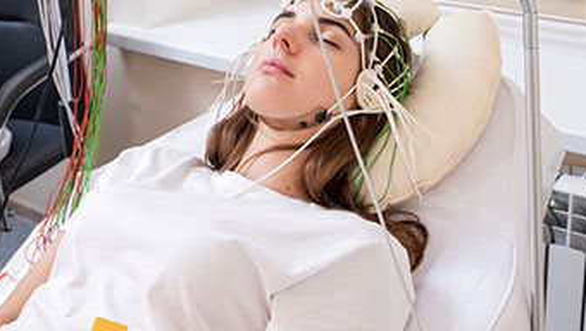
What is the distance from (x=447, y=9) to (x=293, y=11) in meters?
0.86

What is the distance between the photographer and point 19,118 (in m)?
2.44

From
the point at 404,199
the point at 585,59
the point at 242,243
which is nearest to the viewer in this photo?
the point at 242,243

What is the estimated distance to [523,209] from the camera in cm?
144

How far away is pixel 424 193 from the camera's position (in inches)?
58.5

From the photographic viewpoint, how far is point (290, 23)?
141 centimetres

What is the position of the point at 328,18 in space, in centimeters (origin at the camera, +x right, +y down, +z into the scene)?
(5, -21, 142)

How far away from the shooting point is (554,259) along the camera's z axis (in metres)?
1.82

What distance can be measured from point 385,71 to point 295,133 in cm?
15

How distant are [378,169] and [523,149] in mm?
229

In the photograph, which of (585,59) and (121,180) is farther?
(585,59)

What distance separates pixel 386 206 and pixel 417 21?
361 mm

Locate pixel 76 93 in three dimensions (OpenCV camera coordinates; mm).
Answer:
(-461, -152, 2109)

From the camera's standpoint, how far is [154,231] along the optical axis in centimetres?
127

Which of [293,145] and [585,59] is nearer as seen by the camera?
[293,145]

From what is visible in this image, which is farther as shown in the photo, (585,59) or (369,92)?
(585,59)

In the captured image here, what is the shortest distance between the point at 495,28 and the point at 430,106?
0.62 feet

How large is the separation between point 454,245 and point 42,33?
4.02ft

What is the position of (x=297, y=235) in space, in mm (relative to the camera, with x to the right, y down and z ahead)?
(4, 85, 1237)

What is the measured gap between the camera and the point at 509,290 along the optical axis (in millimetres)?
1367

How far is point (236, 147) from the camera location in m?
1.53

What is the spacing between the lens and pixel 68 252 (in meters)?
1.34

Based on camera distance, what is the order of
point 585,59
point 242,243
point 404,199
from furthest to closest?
point 585,59 → point 404,199 → point 242,243
